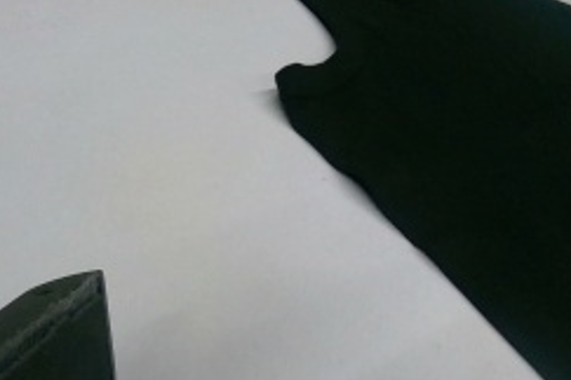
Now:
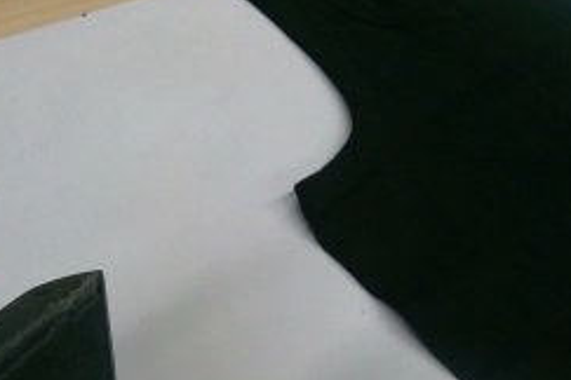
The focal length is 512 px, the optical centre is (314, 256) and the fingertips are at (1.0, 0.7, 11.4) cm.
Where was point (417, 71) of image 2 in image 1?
[400, 25]
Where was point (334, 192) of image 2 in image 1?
[313, 88]
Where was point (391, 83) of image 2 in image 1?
[375, 28]
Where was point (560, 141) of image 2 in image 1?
[526, 92]
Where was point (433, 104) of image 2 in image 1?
[412, 49]
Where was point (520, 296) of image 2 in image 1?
[475, 187]
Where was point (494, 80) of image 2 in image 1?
[471, 44]
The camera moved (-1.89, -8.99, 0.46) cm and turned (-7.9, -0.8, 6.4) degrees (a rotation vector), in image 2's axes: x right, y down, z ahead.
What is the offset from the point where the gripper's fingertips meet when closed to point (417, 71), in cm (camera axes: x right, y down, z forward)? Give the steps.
In image 1: (400, 25)
Lens distortion: small
With the camera's turn undone = (400, 25) rotated by (7.9, 0.8, -6.4) degrees = (382, -76)
Parallax in y = -76 - 71 = -147 px
Pixels from centre = -76 - 256 = -332 px
Depth = (focal length * move down - pixels from centre * move ahead) / parallax = (512 * (-8.99) - (-332) * 0.46) / (-147) = (-4602.88 - (-152.72)) / (-147) = -4450.16 / (-147) = 30.3 cm
Right of the camera = (x - centre x) * depth / focal length = (417 - 314) * 30.3 / 512 = 6.1 cm
Down from the camera = (y - centre y) * depth / focal length = (71 - 256) * 30.3 / 512 = -10.9 cm
From the fingertips = (right, down, depth) - fingertips = (6.1, -10.9, 30.3) - (1.0, 0.7, 11.4) = (5.1, -11.6, 18.9) cm
Between the fingers? no
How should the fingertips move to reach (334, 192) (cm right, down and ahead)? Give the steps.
In image 1: (313, 88)
Lens distortion: small
With the camera's turn undone = (313, 88) rotated by (7.9, 0.8, -6.4) degrees = (296, 7)
Parallax in y = 7 - 192 = -185 px
Pixels from centre = 7 - 256 = -249 px
Depth = (focal length * move down - pixels from centre * move ahead) / parallax = (512 * (-8.99) - (-249) * 0.46) / (-185) = (-4602.88 - (-114.54)) / (-185) = -4488.34 / (-185) = 24.3 cm
Right of the camera = (x - centre x) * depth / focal length = (334 - 314) * 24.3 / 512 = 0.9 cm
Down from the camera = (y - centre y) * depth / focal length = (192 - 256) * 24.3 / 512 = -3.0 cm
From the fingertips = (right, down, depth) - fingertips = (0.9, -3.0, 24.3) - (1.0, 0.7, 11.4) = (-0.1, -3.7, 12.9) cm
Between the fingers? no
